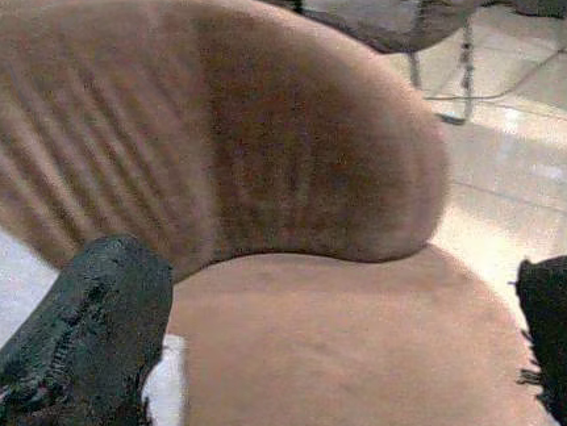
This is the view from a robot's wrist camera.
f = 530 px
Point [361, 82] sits 0.674 m from the camera.
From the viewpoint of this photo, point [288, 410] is 0.541 m away.
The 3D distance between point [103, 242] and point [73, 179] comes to 0.551 m.
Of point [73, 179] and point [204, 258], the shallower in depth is point [73, 179].
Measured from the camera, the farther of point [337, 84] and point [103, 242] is point [337, 84].
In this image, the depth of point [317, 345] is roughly 0.612 m.
